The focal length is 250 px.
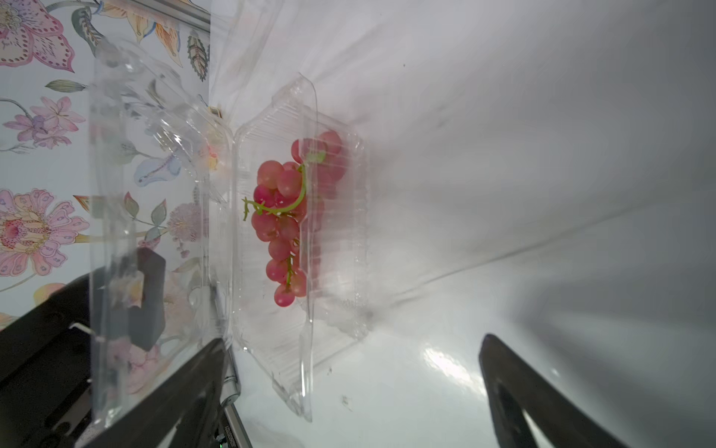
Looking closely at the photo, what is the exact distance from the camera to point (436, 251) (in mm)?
133

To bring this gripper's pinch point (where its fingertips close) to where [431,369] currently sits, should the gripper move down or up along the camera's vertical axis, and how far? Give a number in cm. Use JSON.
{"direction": "down", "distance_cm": 2.7}

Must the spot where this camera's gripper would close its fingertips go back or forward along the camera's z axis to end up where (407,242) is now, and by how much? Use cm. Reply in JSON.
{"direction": "forward", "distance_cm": 5.3}

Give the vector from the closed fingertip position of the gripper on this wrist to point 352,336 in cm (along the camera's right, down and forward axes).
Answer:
(0.1, 3.2, 9.0)

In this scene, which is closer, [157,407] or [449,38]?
[157,407]

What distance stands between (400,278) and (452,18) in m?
0.13

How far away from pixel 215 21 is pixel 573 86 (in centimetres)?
66.4

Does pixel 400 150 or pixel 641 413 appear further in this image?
pixel 400 150

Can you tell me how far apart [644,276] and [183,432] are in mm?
152

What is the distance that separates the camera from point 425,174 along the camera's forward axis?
0.14 meters

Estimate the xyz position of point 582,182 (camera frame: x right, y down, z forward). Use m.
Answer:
(0.083, -0.011, 0.090)

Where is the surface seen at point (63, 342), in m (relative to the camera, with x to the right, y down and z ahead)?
(-0.177, 0.073, 0.155)

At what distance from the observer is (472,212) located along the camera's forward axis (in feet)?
0.39

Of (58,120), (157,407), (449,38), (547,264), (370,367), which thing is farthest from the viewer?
(58,120)

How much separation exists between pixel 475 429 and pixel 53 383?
0.23 metres

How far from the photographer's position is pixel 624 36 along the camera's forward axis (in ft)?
0.27

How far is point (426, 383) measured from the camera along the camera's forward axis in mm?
137

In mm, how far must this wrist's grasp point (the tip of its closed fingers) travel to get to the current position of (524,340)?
72

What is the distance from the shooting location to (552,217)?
0.10 meters

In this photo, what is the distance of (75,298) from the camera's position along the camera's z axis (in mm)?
157

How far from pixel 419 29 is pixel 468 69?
4.3 cm

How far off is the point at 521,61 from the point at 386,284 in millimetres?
125

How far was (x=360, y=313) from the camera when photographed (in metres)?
0.18

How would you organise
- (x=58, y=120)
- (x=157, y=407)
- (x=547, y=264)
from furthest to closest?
(x=58, y=120)
(x=547, y=264)
(x=157, y=407)

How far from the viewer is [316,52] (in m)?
0.23

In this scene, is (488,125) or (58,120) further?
(58,120)

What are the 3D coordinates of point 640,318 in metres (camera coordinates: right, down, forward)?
(0.092, 0.031, 0.080)
